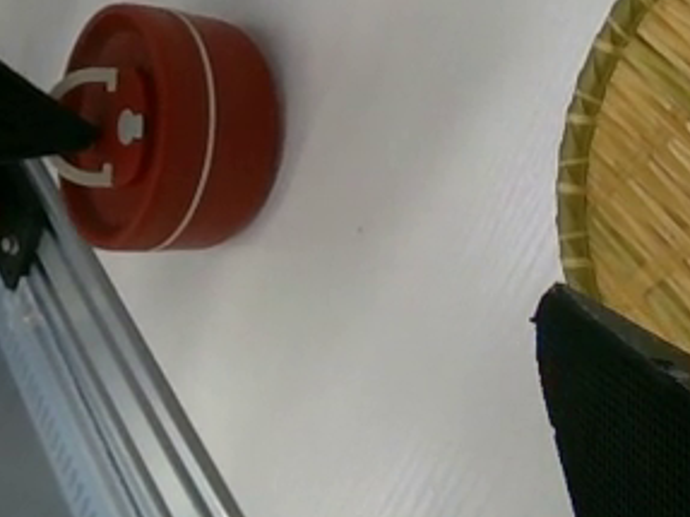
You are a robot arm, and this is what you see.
How far from the camera would you say the surface at column 215, row 272 is?
18.6 inches.

what is distance of the surface at column 82, row 335 to the camera
The camera is 22.9 inches from the surface at column 82, row 335.

Estimate depth: the surface at column 371, row 42.
Somewhere near 15.0 inches.

